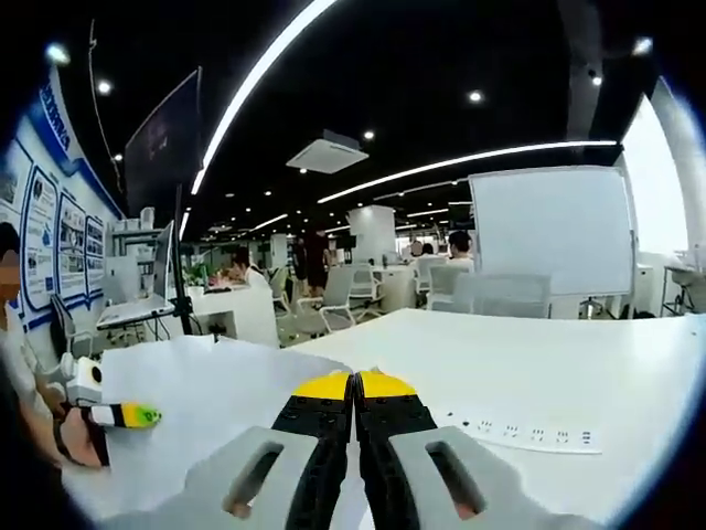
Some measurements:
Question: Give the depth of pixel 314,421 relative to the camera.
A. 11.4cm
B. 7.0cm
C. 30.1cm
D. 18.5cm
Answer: B. 7.0cm

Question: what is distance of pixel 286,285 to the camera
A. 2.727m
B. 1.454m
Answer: A. 2.727m

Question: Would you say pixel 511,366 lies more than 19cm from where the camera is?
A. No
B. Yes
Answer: B. Yes

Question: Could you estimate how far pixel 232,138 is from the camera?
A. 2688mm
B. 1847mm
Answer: A. 2688mm

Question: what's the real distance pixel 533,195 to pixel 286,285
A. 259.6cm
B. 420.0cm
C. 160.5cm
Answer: A. 259.6cm

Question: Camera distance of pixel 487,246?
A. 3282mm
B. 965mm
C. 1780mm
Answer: B. 965mm

